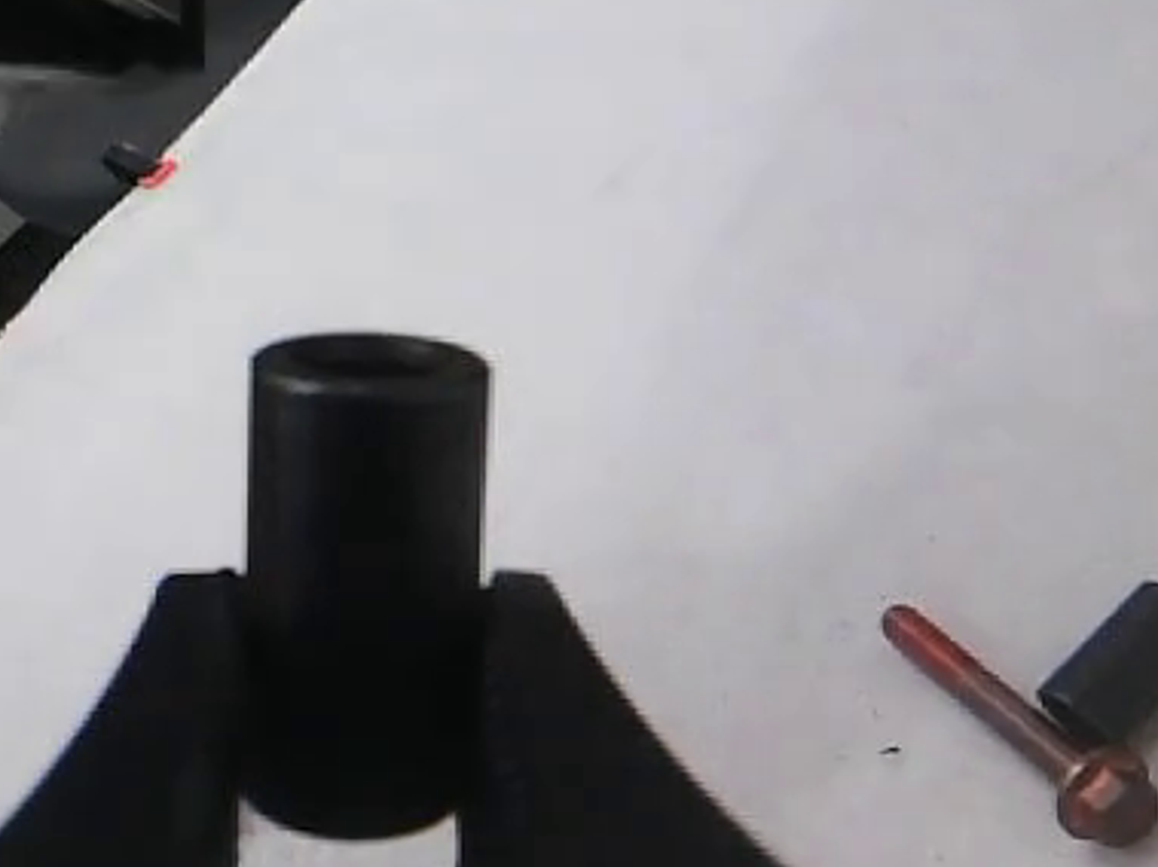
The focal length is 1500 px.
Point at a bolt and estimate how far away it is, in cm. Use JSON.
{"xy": [1110, 804], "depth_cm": 28.3}
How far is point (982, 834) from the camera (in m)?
0.307
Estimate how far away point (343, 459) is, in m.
0.108
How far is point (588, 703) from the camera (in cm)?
10.1
